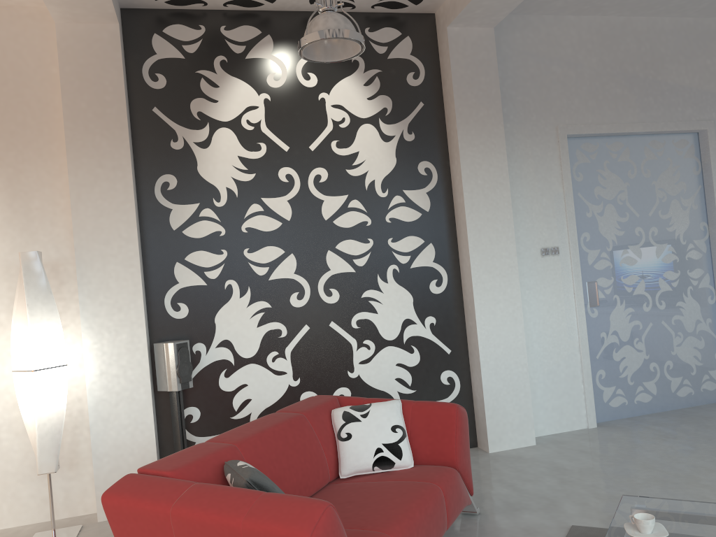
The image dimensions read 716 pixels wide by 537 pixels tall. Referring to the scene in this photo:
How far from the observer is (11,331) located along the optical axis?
3.83m

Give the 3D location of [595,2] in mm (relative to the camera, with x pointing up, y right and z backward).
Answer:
(2187, 1951, -5096)

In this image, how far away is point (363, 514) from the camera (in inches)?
106

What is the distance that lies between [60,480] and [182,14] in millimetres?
3380

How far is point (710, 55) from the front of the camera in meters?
5.66

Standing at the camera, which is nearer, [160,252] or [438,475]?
[438,475]

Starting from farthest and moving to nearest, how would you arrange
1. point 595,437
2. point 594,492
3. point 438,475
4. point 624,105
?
point 624,105 > point 595,437 > point 594,492 > point 438,475

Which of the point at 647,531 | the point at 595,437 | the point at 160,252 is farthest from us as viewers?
the point at 595,437

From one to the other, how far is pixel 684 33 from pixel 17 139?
558 centimetres

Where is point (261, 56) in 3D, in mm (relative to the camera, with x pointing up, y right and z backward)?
(1586, -721, -4649)

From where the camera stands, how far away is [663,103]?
5.51m

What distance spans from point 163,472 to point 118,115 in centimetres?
268

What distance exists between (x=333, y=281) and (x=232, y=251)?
0.79 meters

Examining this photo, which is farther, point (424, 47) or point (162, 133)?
point (424, 47)

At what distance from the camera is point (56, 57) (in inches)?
169

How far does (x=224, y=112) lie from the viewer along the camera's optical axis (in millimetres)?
4562

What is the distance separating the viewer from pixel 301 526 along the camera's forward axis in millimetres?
1975

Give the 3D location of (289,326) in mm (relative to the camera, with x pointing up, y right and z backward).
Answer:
(-434, -512, -4607)

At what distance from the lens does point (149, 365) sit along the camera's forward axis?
167 inches

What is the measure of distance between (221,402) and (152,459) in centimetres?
60

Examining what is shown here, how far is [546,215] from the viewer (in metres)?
5.18

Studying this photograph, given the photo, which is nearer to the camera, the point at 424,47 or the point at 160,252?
the point at 160,252

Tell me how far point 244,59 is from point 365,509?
3342 mm
